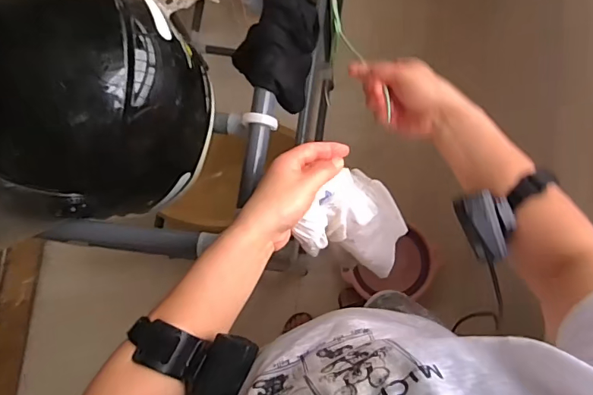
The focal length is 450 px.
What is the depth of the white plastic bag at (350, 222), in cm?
56.7
